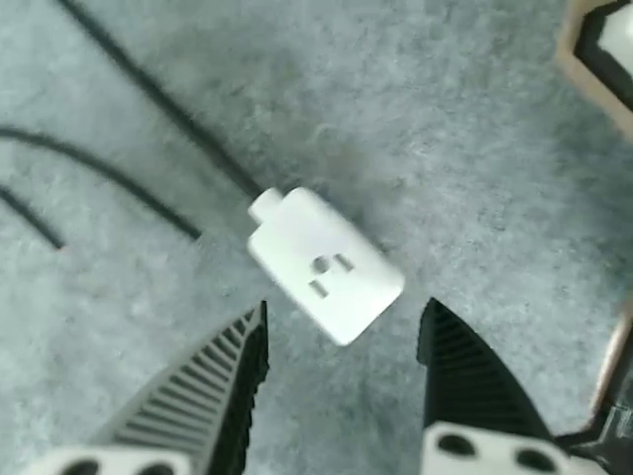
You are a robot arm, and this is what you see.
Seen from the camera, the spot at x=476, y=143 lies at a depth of 158 millimeters.
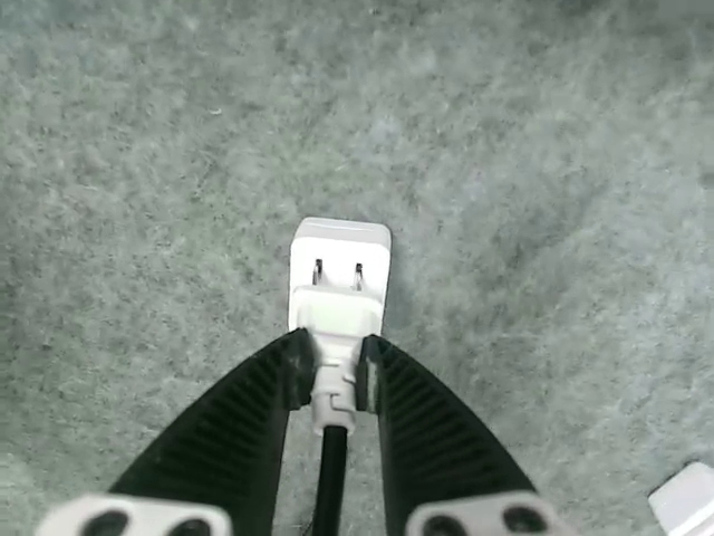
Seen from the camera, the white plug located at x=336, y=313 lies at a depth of 138 millimeters.
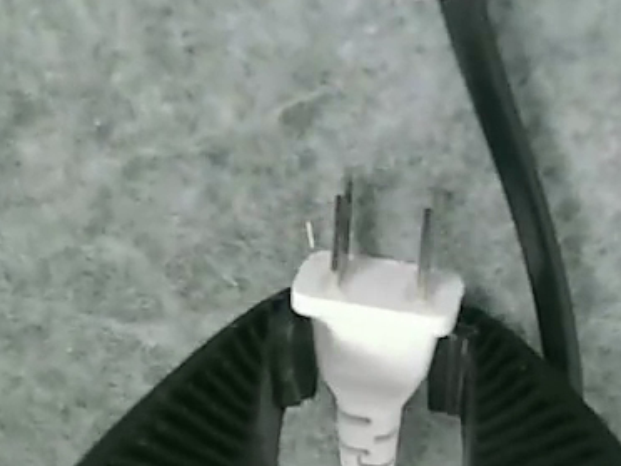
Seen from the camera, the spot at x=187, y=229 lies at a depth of 123 millimeters.
